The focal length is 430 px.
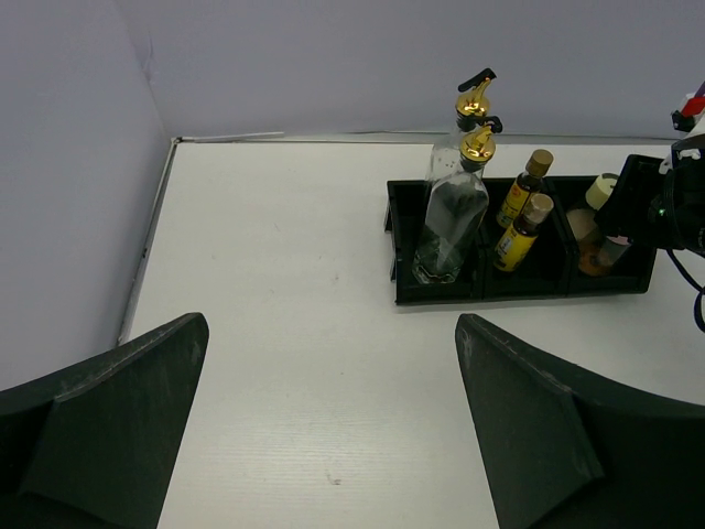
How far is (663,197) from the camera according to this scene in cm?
41.5

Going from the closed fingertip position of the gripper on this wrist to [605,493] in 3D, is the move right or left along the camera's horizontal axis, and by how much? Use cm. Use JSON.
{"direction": "right", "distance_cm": 4.5}

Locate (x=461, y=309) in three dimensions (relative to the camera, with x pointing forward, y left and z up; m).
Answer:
(0.619, -0.162, -0.055)

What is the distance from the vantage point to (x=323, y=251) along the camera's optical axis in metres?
0.67

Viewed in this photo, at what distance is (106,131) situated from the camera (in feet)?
1.97

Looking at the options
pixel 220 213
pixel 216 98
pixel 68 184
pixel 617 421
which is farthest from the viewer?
pixel 216 98

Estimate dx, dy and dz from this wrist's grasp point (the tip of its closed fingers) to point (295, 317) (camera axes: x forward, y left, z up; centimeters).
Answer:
(46.0, 6.9, -4.9)

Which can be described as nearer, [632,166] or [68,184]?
[632,166]

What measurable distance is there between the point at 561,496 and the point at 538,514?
13 mm

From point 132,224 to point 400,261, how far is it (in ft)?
1.41

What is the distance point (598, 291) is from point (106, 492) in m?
0.66

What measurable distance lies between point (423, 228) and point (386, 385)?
209 millimetres

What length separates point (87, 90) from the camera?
0.56 meters

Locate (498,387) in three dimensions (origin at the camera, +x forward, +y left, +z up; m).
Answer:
(0.110, -0.038, -0.030)

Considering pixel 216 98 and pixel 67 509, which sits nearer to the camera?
pixel 67 509

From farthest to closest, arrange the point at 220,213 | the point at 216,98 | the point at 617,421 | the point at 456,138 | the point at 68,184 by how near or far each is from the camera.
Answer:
the point at 216,98 → the point at 220,213 → the point at 68,184 → the point at 456,138 → the point at 617,421

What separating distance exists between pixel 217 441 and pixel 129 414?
0.47 metres

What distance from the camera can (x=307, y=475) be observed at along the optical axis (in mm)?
504

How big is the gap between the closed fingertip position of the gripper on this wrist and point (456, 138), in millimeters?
398

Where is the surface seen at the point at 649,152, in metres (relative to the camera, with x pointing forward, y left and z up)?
(0.791, -0.559, 0.220)

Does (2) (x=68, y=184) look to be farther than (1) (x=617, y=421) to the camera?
Yes

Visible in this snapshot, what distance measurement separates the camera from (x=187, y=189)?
0.73m

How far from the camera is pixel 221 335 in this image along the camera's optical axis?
595mm

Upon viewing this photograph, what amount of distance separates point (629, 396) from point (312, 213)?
0.65m

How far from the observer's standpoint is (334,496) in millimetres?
493

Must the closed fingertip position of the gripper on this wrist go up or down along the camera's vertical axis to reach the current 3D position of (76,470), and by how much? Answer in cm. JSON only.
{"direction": "down", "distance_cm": 2.0}

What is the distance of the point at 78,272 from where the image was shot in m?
0.54
